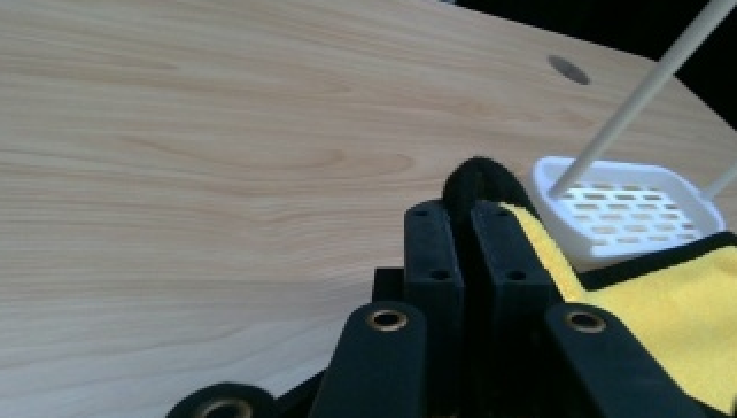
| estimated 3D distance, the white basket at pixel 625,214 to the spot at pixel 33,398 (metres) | 0.31 |
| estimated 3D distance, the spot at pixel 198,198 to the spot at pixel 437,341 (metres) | 0.16 |
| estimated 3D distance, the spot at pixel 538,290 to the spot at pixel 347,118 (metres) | 0.23 |
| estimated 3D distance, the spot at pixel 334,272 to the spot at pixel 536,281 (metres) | 0.14 |
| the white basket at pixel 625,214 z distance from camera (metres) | 0.30 |
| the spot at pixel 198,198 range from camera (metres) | 0.21 |
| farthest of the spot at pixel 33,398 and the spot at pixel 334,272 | spot at pixel 334,272 |
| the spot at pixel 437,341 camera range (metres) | 0.08 |
